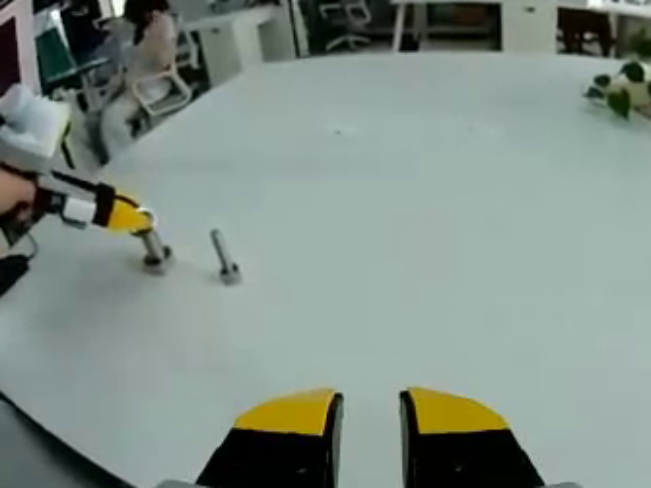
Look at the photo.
viewer distance to the surface at (473, 172) (m): 0.507
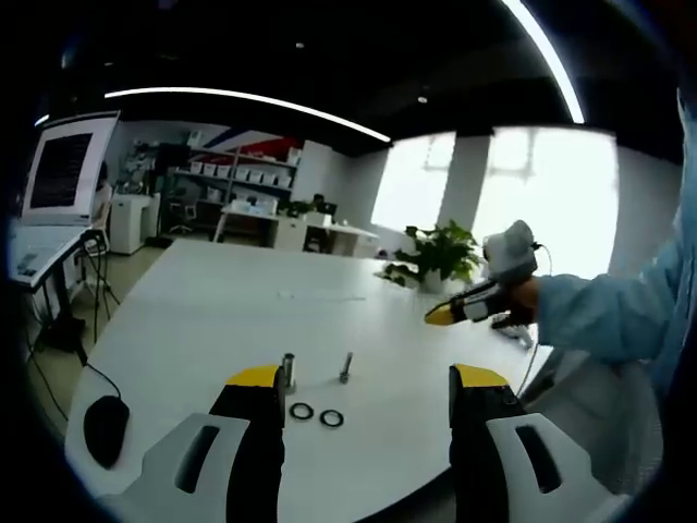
viewer distance to the surface at (444, 88) (m): 2.318
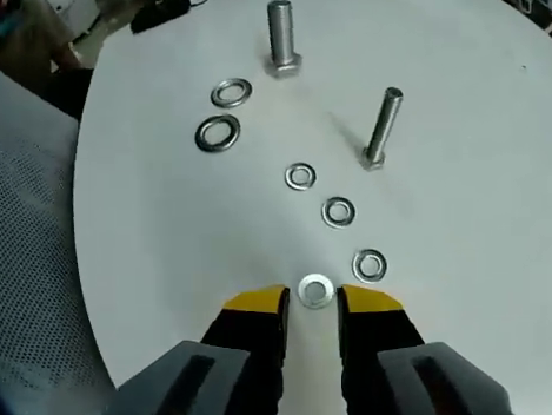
viewer distance to the surface at (241, 274) (m): 0.136
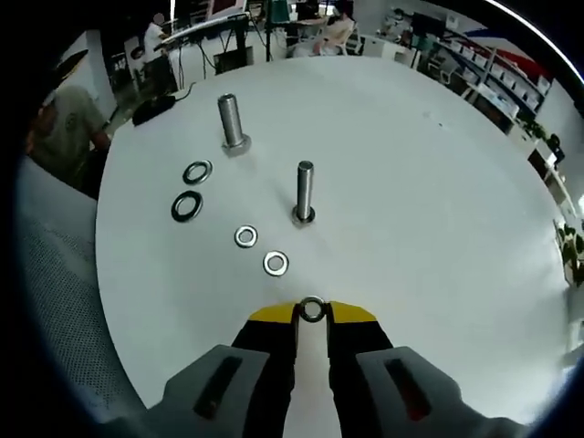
viewer distance to the surface at (361, 291) (m): 0.130
